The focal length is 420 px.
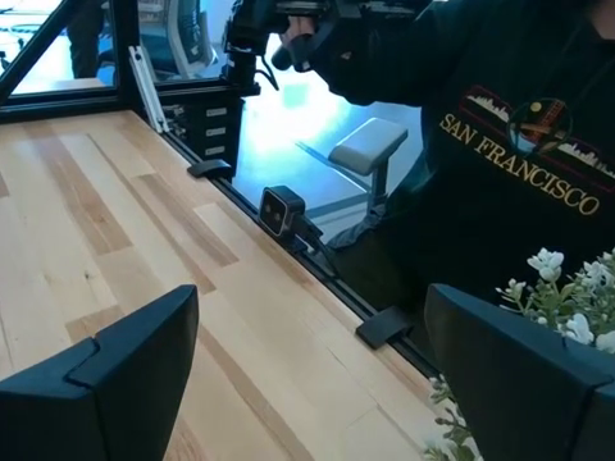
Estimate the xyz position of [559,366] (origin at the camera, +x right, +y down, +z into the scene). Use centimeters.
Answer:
(3.8, 2.1, 6.6)

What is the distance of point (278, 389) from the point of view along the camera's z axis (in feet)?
1.101

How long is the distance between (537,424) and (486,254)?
525 millimetres

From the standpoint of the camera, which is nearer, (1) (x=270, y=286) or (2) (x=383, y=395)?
(2) (x=383, y=395)

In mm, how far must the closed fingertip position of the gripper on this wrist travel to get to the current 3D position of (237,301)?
310

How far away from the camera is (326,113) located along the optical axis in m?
3.451

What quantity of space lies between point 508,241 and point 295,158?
2.234 meters

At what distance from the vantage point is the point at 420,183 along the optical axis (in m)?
0.628

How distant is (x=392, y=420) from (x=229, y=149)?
2.380 feet

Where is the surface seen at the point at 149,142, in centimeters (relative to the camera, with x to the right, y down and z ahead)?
(-25.6, -14.2, 65.4)

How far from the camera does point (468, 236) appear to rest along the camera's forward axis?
56.9 cm

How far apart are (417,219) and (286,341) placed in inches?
13.05

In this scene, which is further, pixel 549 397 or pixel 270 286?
pixel 270 286

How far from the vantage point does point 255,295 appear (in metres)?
0.418

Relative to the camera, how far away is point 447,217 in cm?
58.6

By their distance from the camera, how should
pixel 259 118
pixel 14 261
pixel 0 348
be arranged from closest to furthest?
pixel 0 348 → pixel 14 261 → pixel 259 118

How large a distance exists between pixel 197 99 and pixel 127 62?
0.158 metres

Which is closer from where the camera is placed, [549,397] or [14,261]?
[549,397]

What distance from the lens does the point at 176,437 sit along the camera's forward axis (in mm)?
289

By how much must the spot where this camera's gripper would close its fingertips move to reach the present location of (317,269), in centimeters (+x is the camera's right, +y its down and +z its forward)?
(0.8, 2.4, 35.6)

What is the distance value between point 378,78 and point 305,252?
0.878 feet

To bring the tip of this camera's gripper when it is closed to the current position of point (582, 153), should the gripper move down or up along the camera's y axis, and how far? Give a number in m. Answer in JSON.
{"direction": "up", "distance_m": 0.102}

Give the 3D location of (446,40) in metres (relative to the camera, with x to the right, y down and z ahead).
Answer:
(0.178, -0.245, 0.549)

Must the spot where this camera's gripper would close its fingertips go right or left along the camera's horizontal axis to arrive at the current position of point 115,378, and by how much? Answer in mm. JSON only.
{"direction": "left", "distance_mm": 32}

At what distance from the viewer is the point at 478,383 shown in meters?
0.086

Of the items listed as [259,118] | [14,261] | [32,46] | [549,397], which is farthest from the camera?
[259,118]

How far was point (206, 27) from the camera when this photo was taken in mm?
2226
